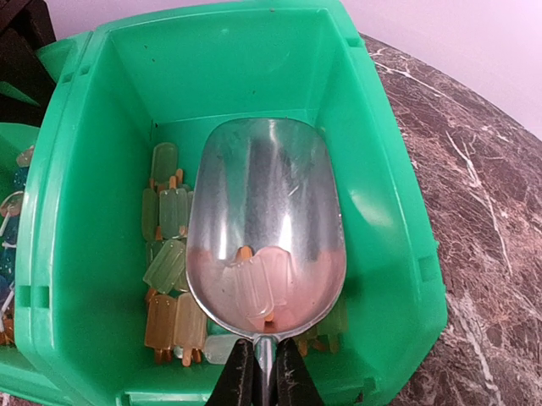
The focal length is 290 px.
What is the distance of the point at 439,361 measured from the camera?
13.4 cm

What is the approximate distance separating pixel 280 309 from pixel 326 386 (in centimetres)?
3.7

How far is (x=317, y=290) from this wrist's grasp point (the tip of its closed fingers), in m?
0.029

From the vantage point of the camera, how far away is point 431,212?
202mm

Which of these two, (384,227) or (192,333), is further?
(192,333)

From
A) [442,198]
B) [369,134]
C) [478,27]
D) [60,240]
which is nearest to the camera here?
[60,240]

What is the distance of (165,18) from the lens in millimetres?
108

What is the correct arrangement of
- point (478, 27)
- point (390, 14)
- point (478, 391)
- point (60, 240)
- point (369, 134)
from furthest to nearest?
point (390, 14) > point (478, 27) > point (478, 391) > point (369, 134) > point (60, 240)

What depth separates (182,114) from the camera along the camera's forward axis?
0.551ft

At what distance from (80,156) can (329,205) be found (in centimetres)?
9.7

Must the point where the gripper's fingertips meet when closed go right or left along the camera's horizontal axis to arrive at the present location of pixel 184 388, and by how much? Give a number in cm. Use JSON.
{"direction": "left", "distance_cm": 3.0}

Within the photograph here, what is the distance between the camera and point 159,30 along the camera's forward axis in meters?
0.111

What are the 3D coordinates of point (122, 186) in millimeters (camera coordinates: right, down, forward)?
(-65, -8, 124)

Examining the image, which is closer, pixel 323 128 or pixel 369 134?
pixel 369 134

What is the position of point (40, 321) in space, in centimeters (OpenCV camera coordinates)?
(-6.6, 3.5, 6.4)

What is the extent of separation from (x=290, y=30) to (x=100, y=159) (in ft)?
0.339

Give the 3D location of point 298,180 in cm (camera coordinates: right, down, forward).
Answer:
(1.5, -0.9, 11.9)

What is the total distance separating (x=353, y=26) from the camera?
107mm

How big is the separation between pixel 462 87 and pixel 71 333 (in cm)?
50.6

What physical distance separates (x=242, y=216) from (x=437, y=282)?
73mm

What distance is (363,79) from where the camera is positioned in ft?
0.317

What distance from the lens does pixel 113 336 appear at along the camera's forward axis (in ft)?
0.310

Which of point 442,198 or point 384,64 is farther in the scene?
point 384,64

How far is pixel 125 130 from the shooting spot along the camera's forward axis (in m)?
0.128

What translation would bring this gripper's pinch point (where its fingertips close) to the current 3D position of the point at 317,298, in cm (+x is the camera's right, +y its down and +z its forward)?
(1.9, -1.9, 0.3)

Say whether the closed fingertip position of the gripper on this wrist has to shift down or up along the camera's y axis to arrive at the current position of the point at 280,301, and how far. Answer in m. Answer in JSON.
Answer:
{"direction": "up", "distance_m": 0.018}

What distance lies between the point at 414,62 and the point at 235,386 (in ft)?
1.607
